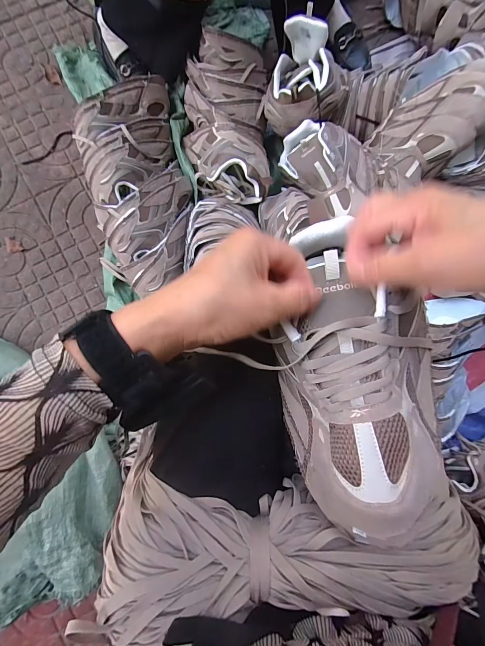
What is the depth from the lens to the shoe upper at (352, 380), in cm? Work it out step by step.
Edges: (336, 218), (379, 544)
Real size across the view ≈ 28.5 cm
Size in the image = √((379 - 336)² + (544 - 218)²) = 329 px
Focal length ≈ 310 px
Depth = focal length · real size / size in the image = 310 · 28.5 / 329 = 26.9 cm
